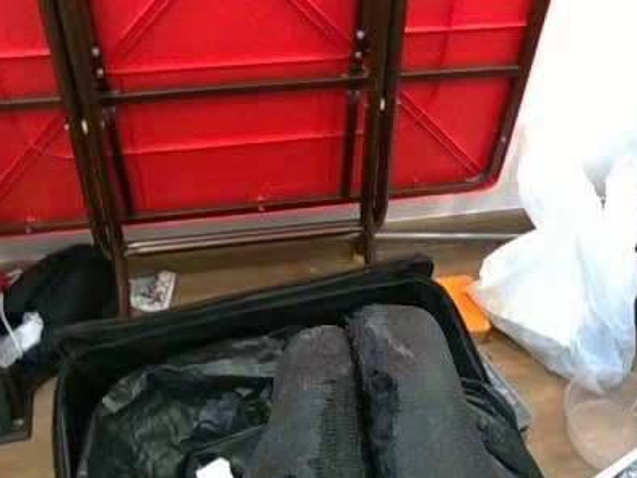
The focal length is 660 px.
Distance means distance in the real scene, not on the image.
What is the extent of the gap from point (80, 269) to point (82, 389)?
39.5 cm

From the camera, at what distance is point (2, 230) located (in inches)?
38.97

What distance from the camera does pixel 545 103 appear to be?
3.669 feet

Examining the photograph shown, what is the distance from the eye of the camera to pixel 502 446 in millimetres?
723

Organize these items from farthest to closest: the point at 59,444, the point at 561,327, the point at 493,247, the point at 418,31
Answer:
1. the point at 493,247
2. the point at 561,327
3. the point at 418,31
4. the point at 59,444

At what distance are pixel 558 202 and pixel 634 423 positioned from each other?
1.203 ft

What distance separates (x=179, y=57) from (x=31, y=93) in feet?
0.658

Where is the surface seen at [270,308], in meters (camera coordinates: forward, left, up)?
(0.781, 0.055, -0.082)

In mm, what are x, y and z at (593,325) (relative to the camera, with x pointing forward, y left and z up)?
(1045, -440, -139)

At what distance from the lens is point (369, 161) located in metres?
0.951

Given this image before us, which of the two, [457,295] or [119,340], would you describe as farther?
[457,295]

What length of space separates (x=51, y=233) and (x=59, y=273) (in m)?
0.114

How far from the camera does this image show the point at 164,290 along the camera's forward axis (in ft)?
3.877

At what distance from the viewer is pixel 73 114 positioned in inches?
32.20

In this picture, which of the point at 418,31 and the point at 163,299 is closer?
the point at 418,31

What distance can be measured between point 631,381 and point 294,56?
73.7 cm

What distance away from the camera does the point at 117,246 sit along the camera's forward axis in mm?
980

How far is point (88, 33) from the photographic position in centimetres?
79.1

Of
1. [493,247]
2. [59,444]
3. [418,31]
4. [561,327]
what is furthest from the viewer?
[493,247]

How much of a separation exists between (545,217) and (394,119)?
1.149 feet

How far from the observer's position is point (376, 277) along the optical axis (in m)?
0.811

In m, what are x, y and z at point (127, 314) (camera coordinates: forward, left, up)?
(1.004, 0.290, -0.116)
